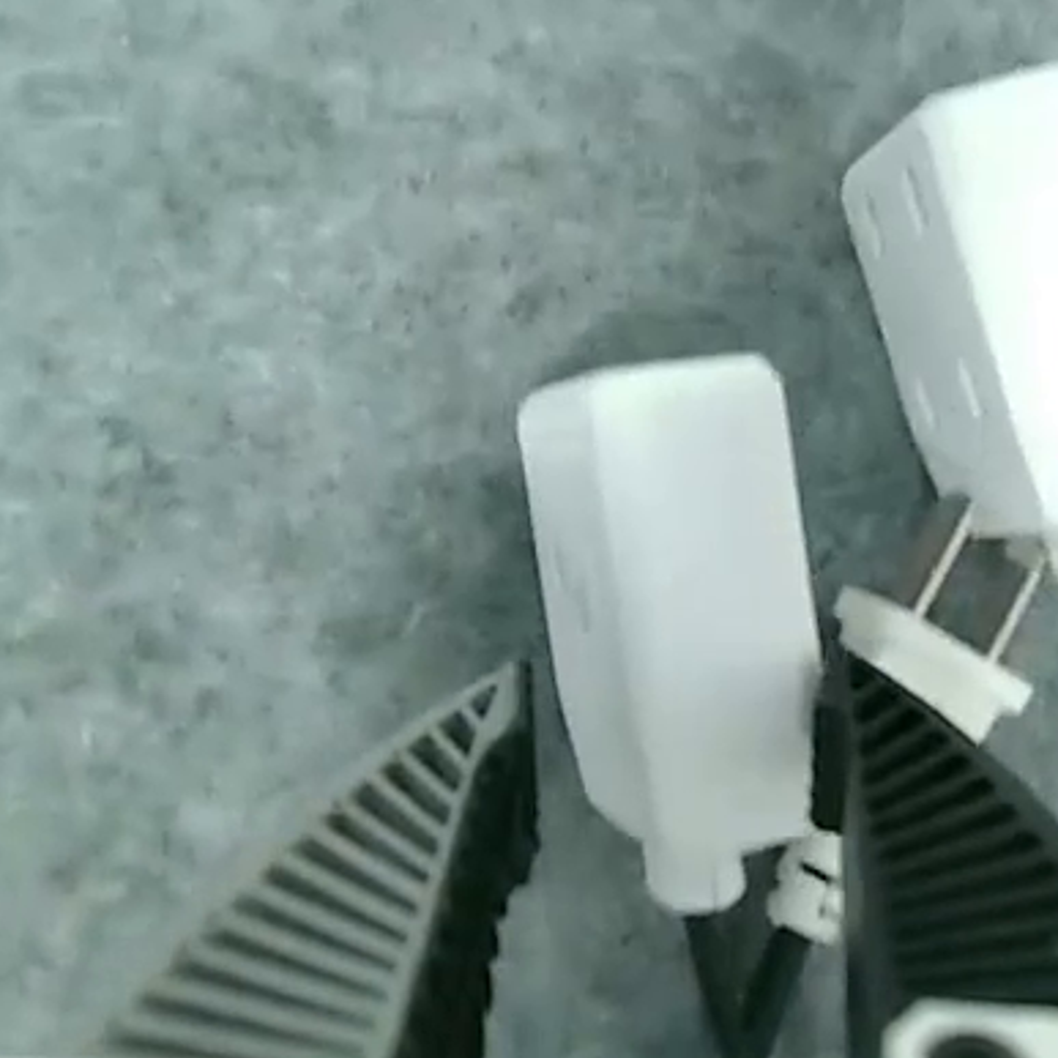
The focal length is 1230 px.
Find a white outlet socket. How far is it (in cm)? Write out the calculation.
Position in the image: (660, 597)
Opposite edges: (643, 366), (726, 909)
Span in the image = sqrt((726 - 643)**2 + (909 - 366)**2) = 549 px
True span ~ 5.6 cm
Distance from the camera = focal length * true span / span in the image = 1230 * 5.6 / 549 = 12.5 cm
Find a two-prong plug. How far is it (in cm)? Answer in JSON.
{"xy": [930, 643], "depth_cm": 14.2}
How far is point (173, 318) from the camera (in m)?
0.145
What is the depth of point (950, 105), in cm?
13.5
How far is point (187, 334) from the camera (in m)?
0.145
